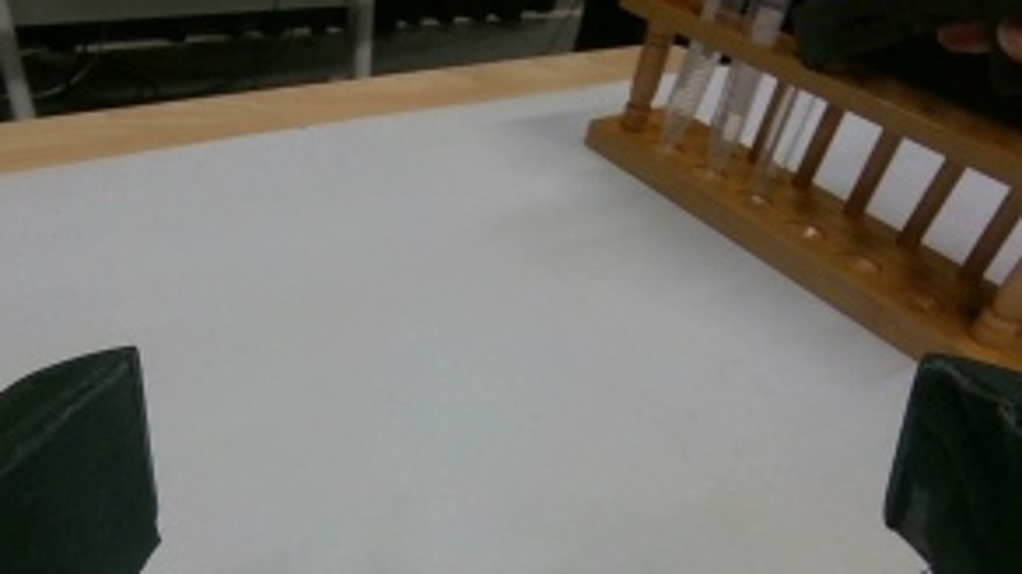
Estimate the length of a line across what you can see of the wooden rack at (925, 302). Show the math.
Physical size: about 8.8 cm
Opposite edges: (819, 290), (904, 87)
Size in the image = sqrt((904 - 819)^2 + (290 - 87)^2) = 220 px
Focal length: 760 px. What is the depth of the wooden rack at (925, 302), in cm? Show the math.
Depth = focal length * physical size / size in the image = 760 * 8.8 / 220 = 30.4 cm
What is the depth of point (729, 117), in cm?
37.6
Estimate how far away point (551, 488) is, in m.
0.239
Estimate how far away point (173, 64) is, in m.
1.965
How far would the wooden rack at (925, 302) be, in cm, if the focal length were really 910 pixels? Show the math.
Depth = focal length * physical size / size in the image = 910 * 8.8 / 220 = 36.4 cm
